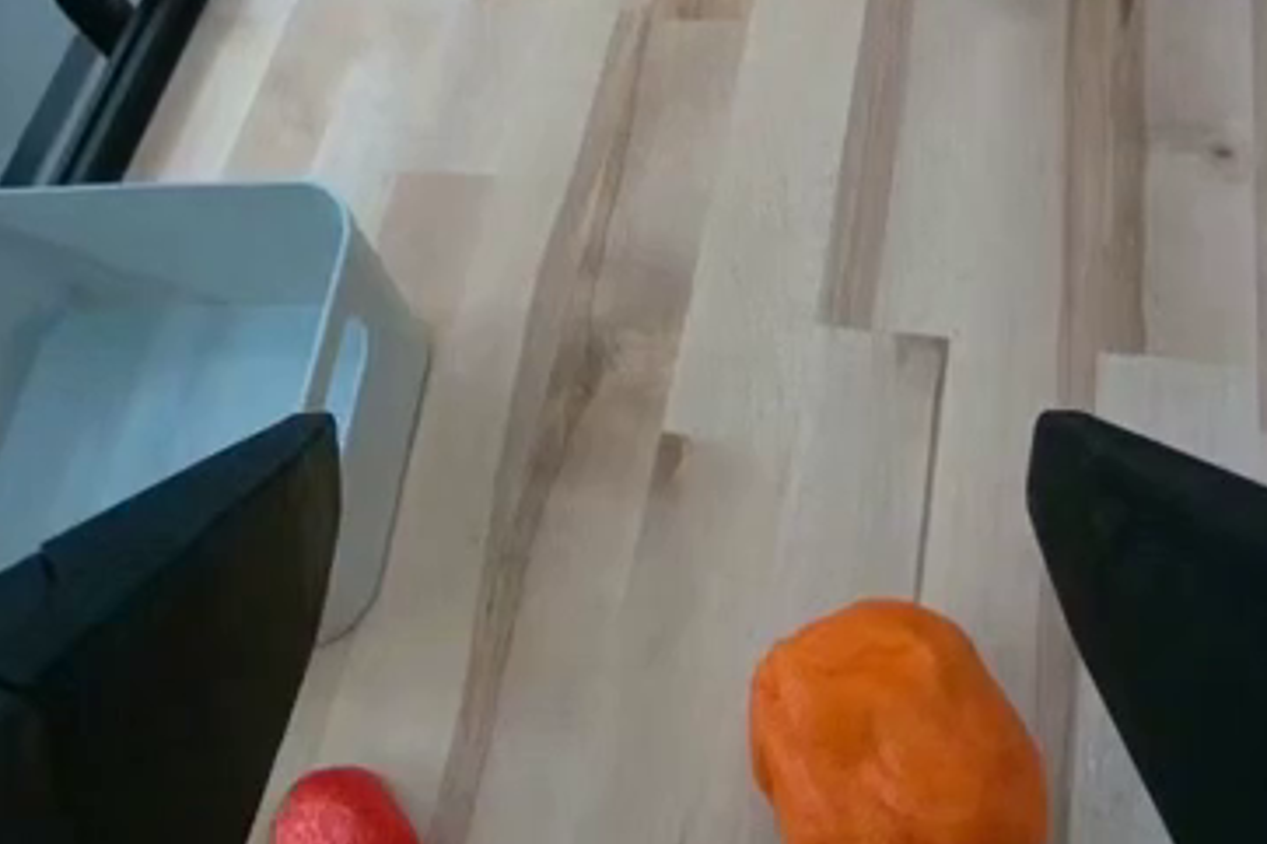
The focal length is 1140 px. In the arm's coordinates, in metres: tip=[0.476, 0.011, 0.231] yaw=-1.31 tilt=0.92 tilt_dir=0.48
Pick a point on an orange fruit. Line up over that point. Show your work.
Orange fruit: pixel (894, 737)
Where the gripper would land: (862, 729)
Offset right in the image ≈ 0.007 m
Offset up in the image ≈ -0.002 m
Image right, in the arm's axes = (cos(yaw), sin(yaw)) = (cos(-1.31), sin(-1.31)) = (0.258, -0.966)
Image up, in the arm's axes = (-sin(yaw), cos(yaw)) = (0.966, 0.258)
Move = offset right * image right + offset up * image up = 0.007 * (0.258, -0.966) + (-0.002) * (0.966, 0.258) = (0.000, -0.007) m
Target = tip + move = (0.476, 0.011) + (0.000, -0.007) = (0.476, 0.004) m
Length of the move = sqrt(0.000^2 + (-0.007)^2) = 0.007 m
Lined up before the move (within 0.02 m)? 0.007 < 0.02, so yes
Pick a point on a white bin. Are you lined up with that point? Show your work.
White bin: pixel (89, 404)
Where the gripper would land: (862, 729)
Offset right in the image ≈ -0.288 m
Offset up in the image ≈ 0.141 m
Image right, in the arm's axes = (cos(yaw), sin(yaw)) = (cos(-1.31), sin(-1.31)) = (0.258, -0.966)
Image up, in the arm's axes = (-sin(yaw), cos(yaw)) = (0.966, 0.258)
Move = offset right * image right + offset up * image up = -0.288 * (0.258, -0.966) + 0.141 * (0.966, 0.258) = (0.062, 0.315) m
Target = tip + move = (0.476, 0.011) + (0.062, 0.315) = (0.538, 0.326) m
Length of the move = sqrt(0.062^2 + 0.315^2) = 0.321 m
Lined up (within 0.02 m)? 0.321 >= 0.02, so no
